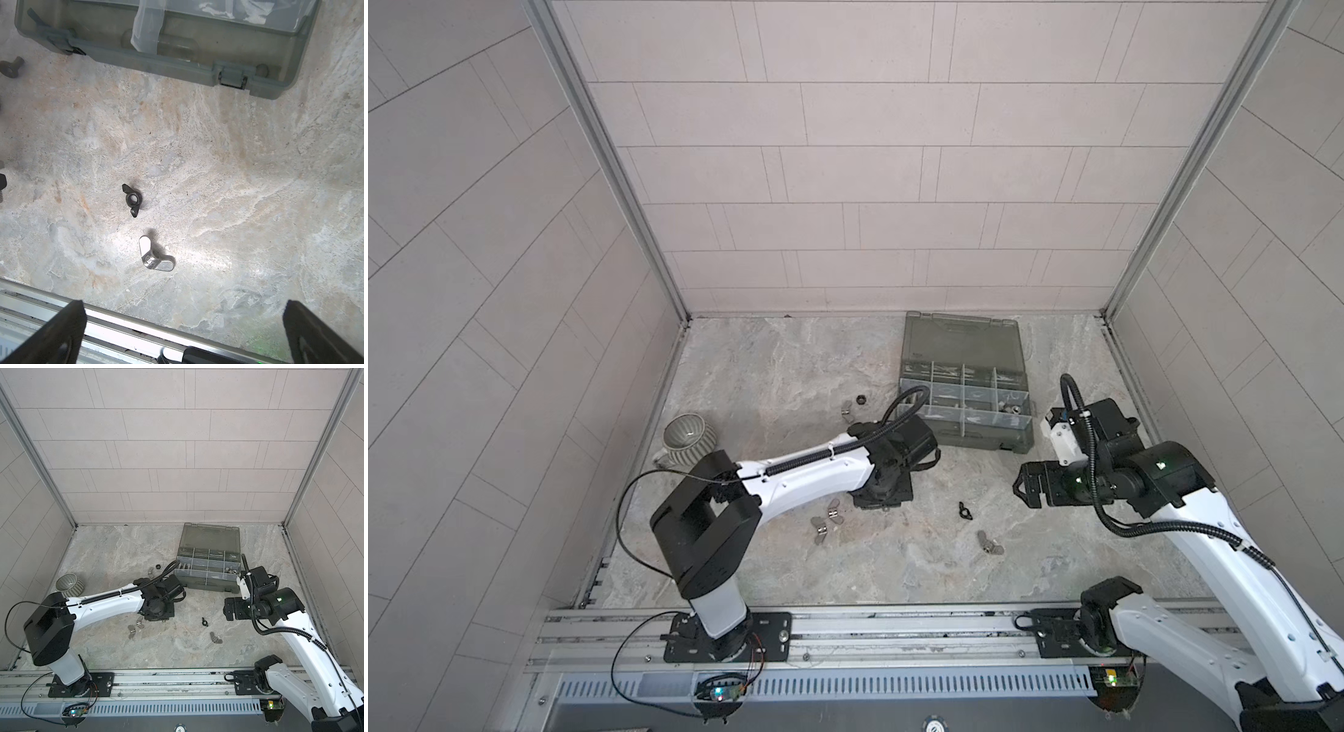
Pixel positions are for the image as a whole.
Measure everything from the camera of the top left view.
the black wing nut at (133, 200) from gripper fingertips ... 18.8cm
